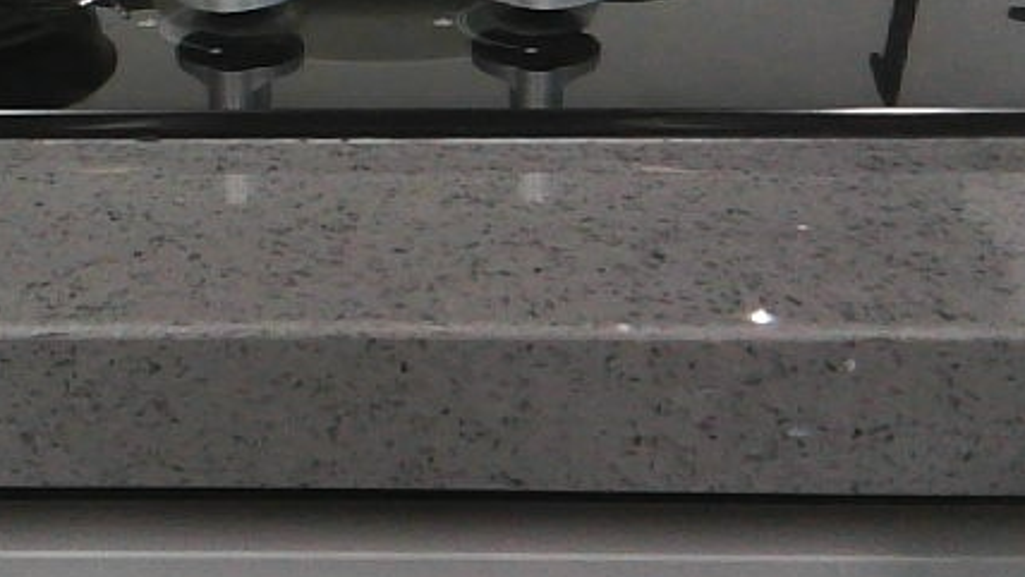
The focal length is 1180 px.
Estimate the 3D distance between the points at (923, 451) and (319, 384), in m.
0.124
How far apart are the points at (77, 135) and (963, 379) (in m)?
0.216
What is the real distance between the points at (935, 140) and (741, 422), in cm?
11.5
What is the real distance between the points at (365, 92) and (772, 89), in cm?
29.6
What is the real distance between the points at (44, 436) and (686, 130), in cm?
17.7
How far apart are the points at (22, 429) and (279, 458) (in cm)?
5.3
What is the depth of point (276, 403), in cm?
23.9
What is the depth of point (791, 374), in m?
0.234
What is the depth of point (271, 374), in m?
0.236
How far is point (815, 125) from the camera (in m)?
0.311
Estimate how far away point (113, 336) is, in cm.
23.4
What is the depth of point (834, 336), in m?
0.231
